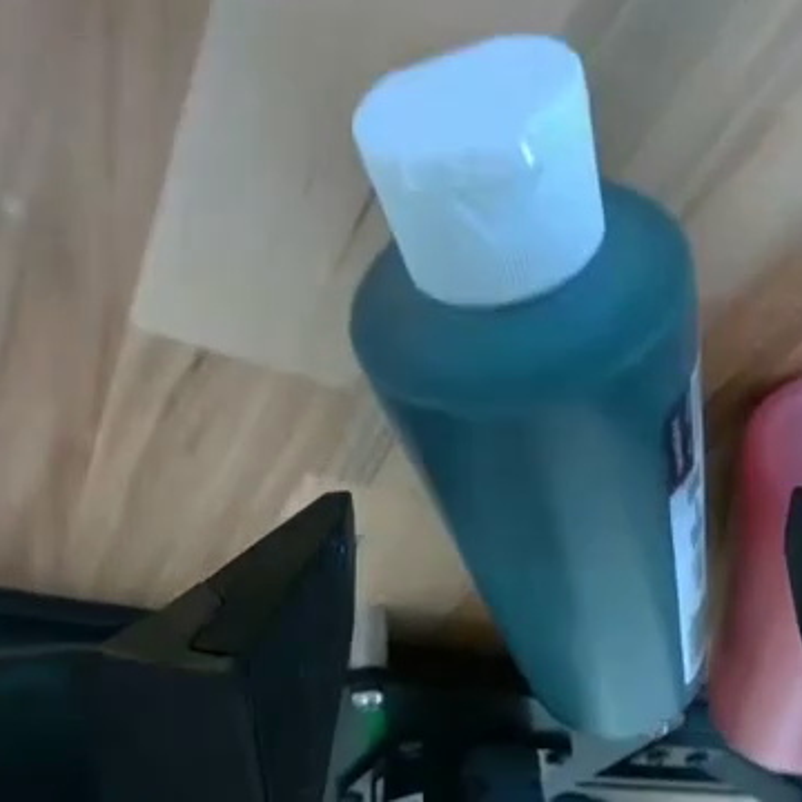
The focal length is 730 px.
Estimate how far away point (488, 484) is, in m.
0.109
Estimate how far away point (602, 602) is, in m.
0.132
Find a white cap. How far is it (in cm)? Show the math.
Location: (473, 125)
Edges: (451, 51), (530, 297)
Apparent size = √((530 - 451)² + (297 - 51)²) = 258 px
Real size ≈ 3.1 cm
Distance = focal length × real size / apparent size = 730 × 3.1 / 258 = 8.8 cm
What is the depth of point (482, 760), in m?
0.230
